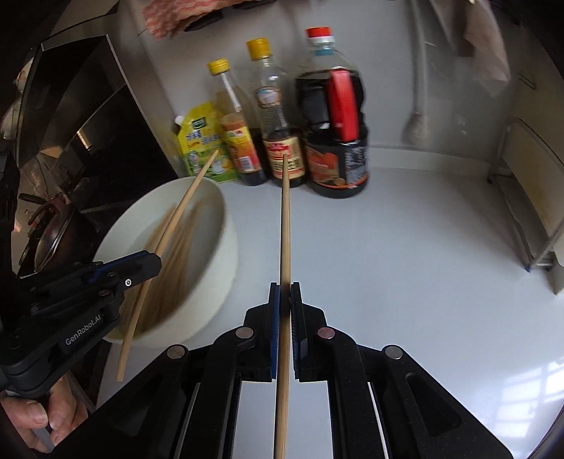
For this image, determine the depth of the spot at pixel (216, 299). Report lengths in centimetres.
23.8

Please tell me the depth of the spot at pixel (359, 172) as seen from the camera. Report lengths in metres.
0.299

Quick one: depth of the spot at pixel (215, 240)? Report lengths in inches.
12.1

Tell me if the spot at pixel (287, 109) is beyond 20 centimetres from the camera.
yes

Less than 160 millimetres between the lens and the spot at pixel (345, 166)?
no

